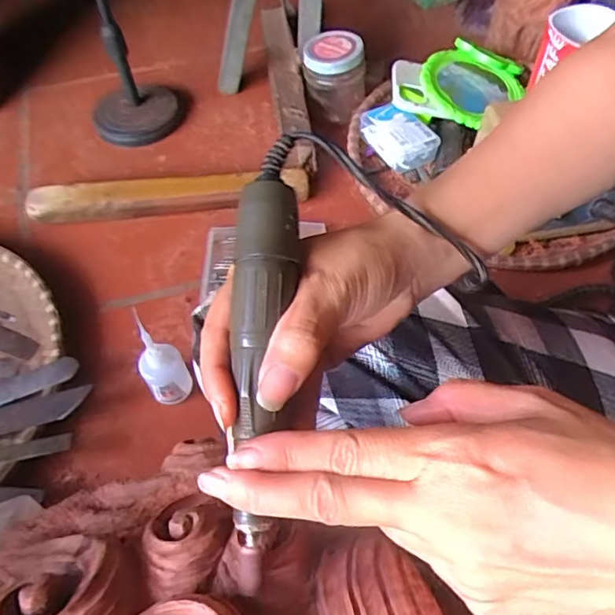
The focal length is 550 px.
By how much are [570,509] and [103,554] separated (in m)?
0.178

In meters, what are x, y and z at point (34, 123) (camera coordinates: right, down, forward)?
(-0.338, -0.228, 0.683)

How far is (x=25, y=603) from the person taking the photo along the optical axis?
0.687 ft

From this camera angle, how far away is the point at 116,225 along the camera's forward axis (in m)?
0.603

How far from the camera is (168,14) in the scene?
91.8 cm

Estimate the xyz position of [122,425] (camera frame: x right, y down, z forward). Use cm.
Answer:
(-16.0, 10.2, 47.6)

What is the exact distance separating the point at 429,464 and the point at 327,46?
0.573m

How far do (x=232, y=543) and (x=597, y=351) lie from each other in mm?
263

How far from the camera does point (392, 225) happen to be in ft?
0.892

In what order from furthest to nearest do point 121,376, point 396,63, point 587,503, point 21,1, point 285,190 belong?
point 21,1 → point 396,63 → point 121,376 → point 285,190 → point 587,503

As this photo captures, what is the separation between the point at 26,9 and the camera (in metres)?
0.744

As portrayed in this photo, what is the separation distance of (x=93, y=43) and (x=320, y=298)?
697mm

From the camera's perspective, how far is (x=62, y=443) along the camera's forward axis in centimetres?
43.8

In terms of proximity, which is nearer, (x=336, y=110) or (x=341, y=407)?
(x=341, y=407)

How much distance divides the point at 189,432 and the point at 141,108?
1.364 feet

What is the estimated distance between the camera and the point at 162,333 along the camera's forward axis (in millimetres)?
532

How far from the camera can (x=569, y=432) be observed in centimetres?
19.3

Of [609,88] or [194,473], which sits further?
[609,88]

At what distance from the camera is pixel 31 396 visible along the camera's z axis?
47.2 cm

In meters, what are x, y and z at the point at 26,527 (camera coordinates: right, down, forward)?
(-0.132, 0.103, 0.259)

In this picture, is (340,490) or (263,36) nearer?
(340,490)

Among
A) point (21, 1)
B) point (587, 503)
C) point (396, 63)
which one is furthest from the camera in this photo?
point (21, 1)

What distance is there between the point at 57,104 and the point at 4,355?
35.7cm
